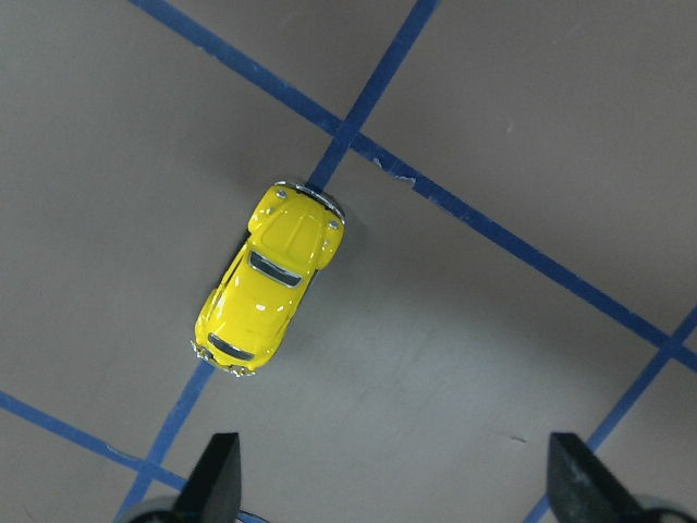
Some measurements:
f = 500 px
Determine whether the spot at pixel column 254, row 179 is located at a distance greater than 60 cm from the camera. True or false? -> False
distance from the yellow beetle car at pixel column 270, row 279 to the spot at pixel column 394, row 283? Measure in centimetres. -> 7.9 cm
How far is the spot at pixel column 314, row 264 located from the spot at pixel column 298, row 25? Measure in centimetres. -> 12.3 cm
